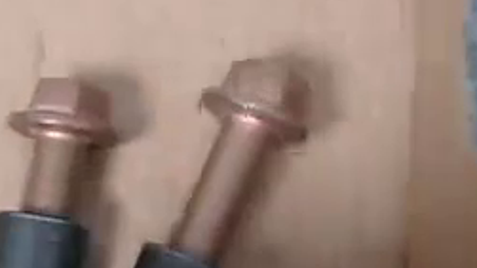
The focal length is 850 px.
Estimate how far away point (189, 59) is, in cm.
17.3
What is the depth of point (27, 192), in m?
0.157
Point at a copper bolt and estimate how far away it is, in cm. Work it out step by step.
Location: (67, 120)
Edges: (54, 78), (73, 206)
Size in pixels = √((73 − 54)² + (206 − 78)²) = 129 px
True size ≈ 2.4 cm
Distance from the camera = focal length × true size ÷ size in pixels = 850 × 2.4 ÷ 129 = 15.8 cm
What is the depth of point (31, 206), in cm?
15.6
